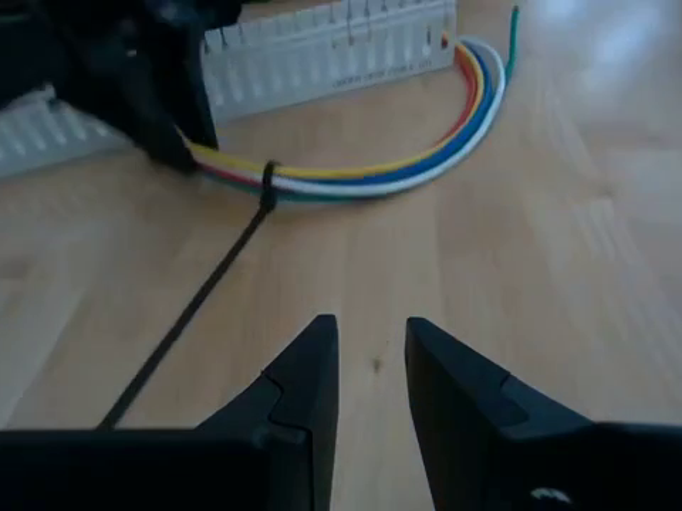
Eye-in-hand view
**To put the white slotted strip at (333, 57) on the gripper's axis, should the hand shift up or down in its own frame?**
Up.

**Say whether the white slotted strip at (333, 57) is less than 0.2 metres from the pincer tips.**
Nope.

